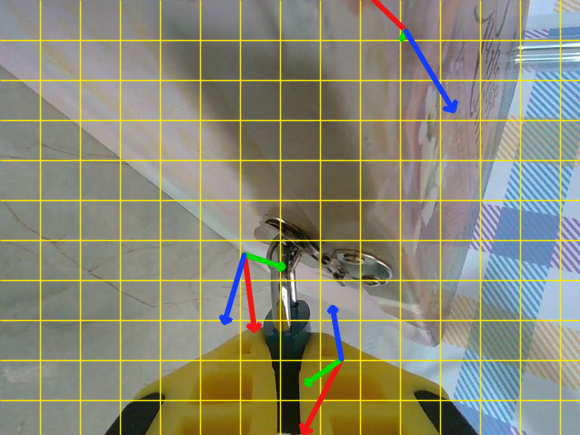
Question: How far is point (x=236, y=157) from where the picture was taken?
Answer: 7.2cm

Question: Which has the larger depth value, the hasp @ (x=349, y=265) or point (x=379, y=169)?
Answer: the hasp @ (x=349, y=265)

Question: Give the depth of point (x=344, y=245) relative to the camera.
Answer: 8.2cm

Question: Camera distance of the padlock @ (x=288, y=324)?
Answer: 8.6cm

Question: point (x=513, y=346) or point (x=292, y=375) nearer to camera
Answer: point (x=292, y=375)

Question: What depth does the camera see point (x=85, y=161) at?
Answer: 10.1cm

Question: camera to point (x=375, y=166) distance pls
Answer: 6.0cm

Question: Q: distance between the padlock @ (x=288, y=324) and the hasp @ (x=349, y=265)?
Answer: 2.1cm

